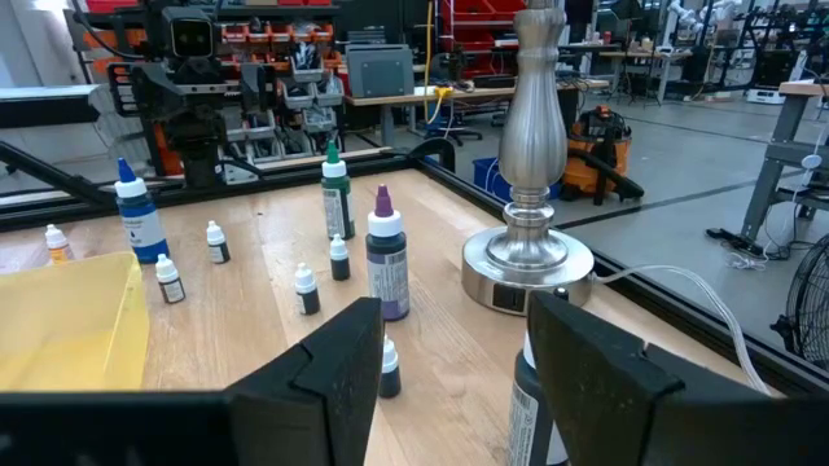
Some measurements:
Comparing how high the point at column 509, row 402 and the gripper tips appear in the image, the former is lower.
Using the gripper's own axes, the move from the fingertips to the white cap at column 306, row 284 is 11 cm to the left, 12 cm down and 24 cm forward.
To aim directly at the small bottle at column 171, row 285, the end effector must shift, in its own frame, down.
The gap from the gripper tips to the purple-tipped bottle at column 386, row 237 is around 23 cm.
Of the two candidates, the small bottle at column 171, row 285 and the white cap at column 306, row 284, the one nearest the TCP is the white cap.
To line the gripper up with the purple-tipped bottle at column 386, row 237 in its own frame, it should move 4 cm to the left and 7 cm down.
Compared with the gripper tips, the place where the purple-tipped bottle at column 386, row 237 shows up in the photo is higher.
